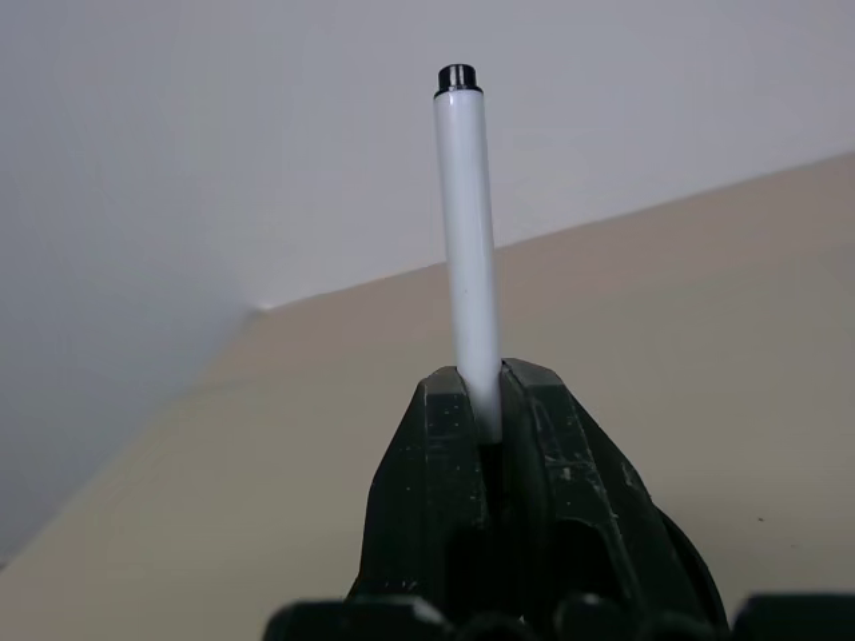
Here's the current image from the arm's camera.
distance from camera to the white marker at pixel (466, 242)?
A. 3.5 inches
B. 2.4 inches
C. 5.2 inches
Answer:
A. 3.5 inches
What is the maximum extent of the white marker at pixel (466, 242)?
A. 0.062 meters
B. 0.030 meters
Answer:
A. 0.062 meters
